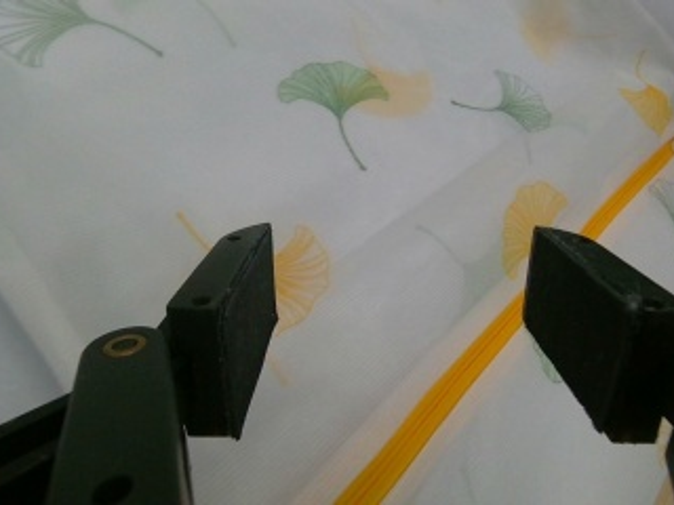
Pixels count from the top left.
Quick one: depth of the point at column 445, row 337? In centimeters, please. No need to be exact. approximately 19 centimeters
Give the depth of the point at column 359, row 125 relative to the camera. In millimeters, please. approximately 218 millimeters
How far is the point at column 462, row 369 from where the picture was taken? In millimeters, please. approximately 185 millimeters
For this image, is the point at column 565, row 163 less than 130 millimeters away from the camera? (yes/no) no
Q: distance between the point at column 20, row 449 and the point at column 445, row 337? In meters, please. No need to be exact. approximately 0.15 meters
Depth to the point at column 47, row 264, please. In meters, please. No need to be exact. approximately 0.16 meters
